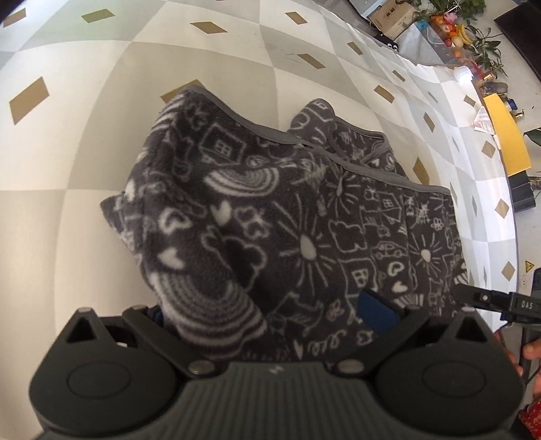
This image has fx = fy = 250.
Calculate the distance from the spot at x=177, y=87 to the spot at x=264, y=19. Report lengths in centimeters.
30.9

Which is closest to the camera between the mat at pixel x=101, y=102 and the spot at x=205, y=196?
spot at x=205, y=196

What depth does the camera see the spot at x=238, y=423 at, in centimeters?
4.0

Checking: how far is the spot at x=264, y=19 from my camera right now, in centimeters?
33.7

